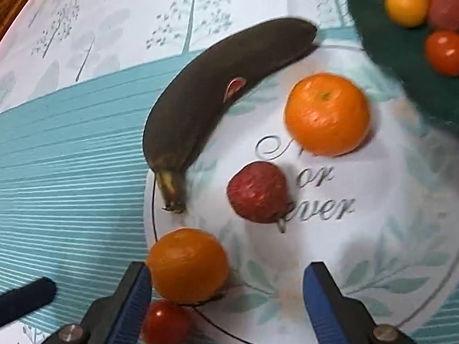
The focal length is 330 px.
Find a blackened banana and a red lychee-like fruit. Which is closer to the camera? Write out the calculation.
Blackened banana: at (220, 86), depth ≈ 19.9 cm
Red lychee-like fruit: at (258, 191), depth ≈ 15.7 cm
Compare the depths: 15.7 < 19.9
Closer: red lychee-like fruit
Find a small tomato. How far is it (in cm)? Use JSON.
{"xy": [167, 324], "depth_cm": 15.1}
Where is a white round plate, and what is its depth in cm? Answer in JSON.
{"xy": [416, 241], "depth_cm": 14.5}
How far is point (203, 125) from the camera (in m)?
0.204
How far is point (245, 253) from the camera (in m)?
0.175
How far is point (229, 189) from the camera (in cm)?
16.6
